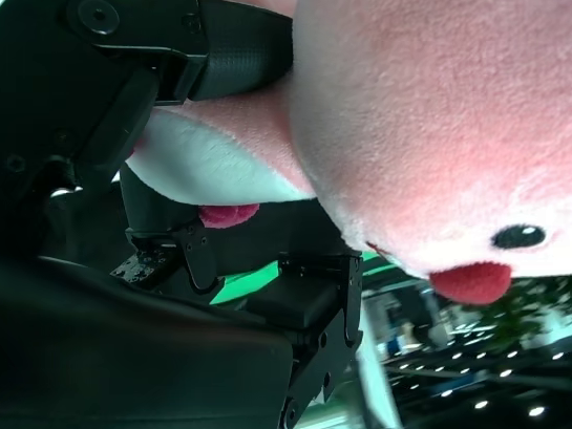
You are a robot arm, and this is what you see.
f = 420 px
The camera is separated from the spot at column 33, row 80 by 6 cm.
The estimated depth of the spot at column 34, row 34 from the camera is 7 cm.
The depth at the spot at column 213, row 39 is 7 cm.
